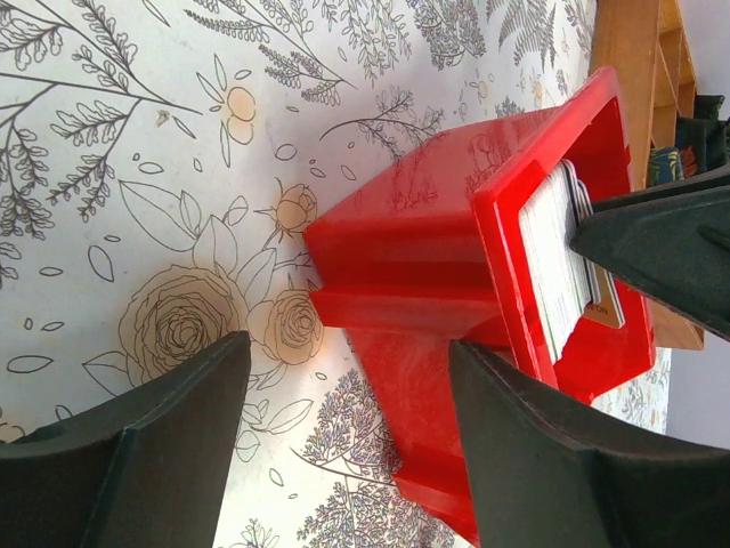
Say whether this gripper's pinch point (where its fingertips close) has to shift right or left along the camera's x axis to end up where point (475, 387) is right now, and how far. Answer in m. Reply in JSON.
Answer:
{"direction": "right", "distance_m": 0.031}

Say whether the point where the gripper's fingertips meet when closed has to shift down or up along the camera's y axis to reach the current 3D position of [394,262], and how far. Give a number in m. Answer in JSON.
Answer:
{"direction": "up", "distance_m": 0.024}

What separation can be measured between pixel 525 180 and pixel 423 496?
0.441 feet

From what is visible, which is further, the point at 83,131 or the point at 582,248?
the point at 582,248

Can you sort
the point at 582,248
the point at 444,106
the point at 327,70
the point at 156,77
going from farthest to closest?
the point at 444,106
the point at 327,70
the point at 582,248
the point at 156,77

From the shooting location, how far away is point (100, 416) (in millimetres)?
82

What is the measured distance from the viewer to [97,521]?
61mm

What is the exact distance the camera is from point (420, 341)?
15.8 centimetres

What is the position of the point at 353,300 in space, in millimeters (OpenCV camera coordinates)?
(-4, 9, 157)

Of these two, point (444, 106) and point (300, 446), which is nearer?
point (300, 446)

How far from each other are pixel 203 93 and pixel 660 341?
0.614 metres

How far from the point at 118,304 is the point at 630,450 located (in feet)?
0.377

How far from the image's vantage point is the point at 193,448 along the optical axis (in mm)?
96

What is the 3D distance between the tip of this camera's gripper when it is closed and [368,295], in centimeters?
1.5

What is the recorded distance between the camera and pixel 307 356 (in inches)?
6.77

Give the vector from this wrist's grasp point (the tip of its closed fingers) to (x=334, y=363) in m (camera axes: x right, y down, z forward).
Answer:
(-0.007, 0.013, 0.033)

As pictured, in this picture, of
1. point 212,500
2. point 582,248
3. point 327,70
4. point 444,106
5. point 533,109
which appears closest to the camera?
point 212,500

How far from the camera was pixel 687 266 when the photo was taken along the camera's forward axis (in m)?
0.149

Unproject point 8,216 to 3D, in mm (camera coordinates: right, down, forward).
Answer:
(-78, -13, 105)

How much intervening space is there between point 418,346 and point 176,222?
8.3 cm

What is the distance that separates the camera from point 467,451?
12.5 centimetres

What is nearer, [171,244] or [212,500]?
[212,500]

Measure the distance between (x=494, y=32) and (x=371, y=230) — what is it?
195 mm

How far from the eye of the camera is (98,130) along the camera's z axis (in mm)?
120

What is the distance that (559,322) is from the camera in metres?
0.145

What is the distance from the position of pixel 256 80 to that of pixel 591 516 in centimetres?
14.6

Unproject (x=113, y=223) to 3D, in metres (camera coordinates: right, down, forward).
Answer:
(-0.064, -0.013, 0.122)
